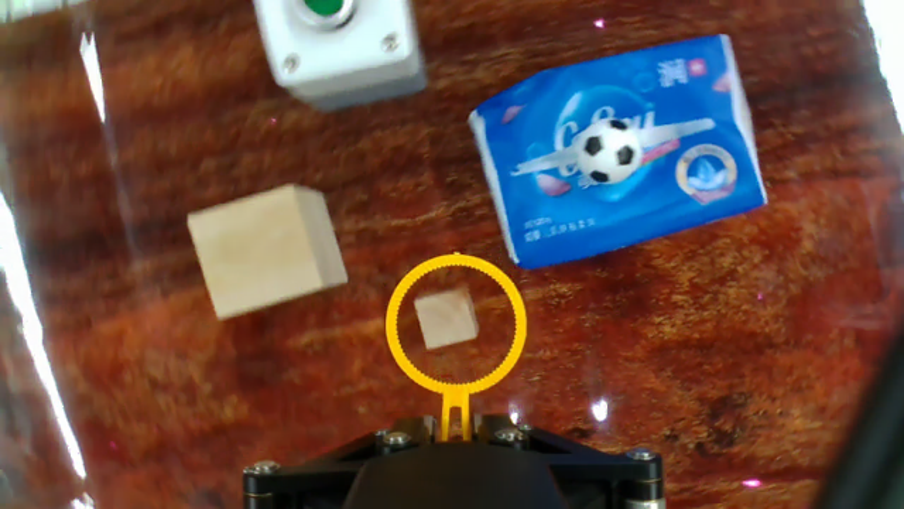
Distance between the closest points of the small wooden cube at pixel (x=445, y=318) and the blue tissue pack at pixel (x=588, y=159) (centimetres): 3.3 centimeters
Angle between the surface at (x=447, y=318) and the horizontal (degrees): 2 degrees
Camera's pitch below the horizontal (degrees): 86 degrees
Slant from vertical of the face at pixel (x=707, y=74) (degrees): 83 degrees
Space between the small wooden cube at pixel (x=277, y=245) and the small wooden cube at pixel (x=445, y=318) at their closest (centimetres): 4.5 centimeters
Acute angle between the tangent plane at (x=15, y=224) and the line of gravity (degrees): 90 degrees
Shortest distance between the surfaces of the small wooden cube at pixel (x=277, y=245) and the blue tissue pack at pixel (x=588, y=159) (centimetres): 9.8 centimeters
